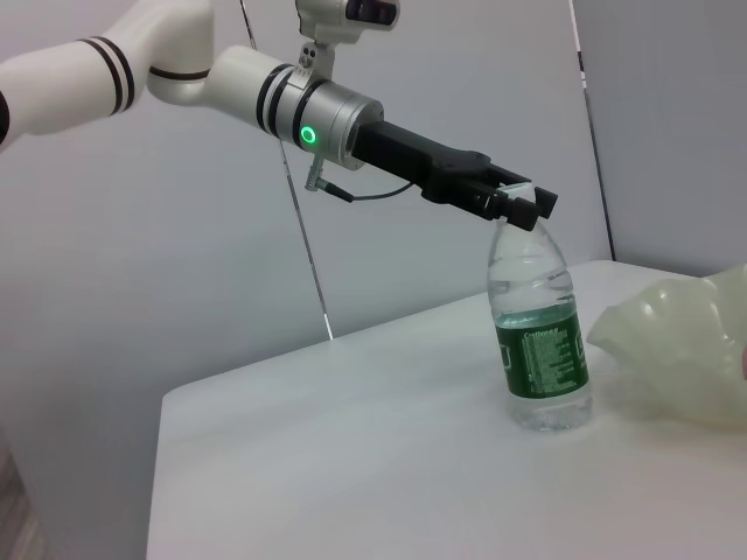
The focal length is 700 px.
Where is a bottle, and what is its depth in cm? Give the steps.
Location: (530, 285)
Edge pixels: (520, 229), (556, 431)
Size in pixels = √((556 − 520)² + (431 − 229)²) = 205 px
Physical size ≈ 14.7 cm
Depth = focal length × physical size ÷ size in pixels = 700 × 14.7 ÷ 205 = 50.2 cm
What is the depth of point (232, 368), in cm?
87.8
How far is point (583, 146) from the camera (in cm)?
92.9
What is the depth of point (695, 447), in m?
0.447
